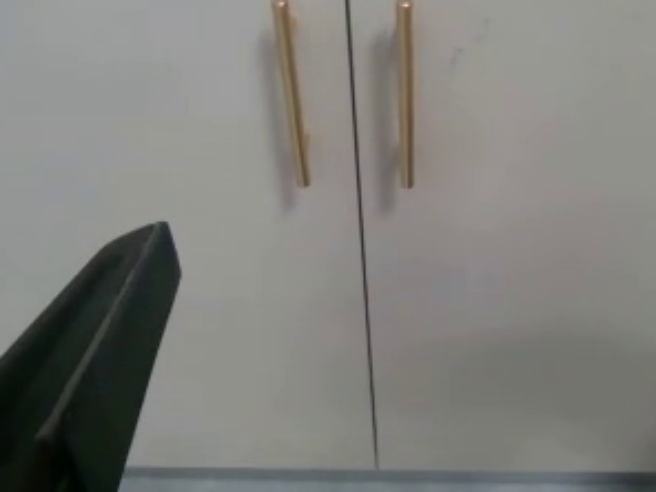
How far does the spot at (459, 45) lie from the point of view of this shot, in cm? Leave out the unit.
51.0
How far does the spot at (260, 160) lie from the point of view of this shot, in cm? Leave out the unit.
59.1
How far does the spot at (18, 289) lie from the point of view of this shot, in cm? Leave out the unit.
71.2
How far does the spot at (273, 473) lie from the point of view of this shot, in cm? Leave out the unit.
104.3
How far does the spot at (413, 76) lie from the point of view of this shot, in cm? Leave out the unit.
53.1
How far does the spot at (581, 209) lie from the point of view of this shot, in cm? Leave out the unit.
60.0
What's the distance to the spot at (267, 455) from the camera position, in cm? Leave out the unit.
89.6
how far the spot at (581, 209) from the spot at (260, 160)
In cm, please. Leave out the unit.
27.1
